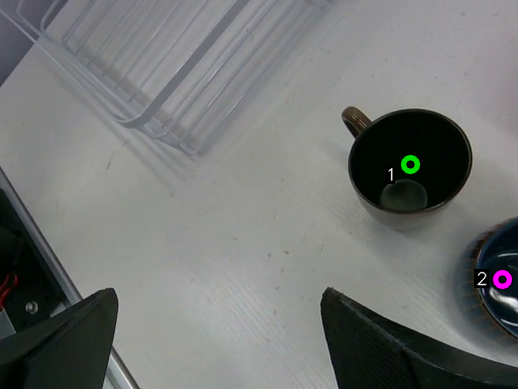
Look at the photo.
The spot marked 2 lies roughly 227 mm from the fingertips.
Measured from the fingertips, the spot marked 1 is 203 mm away.
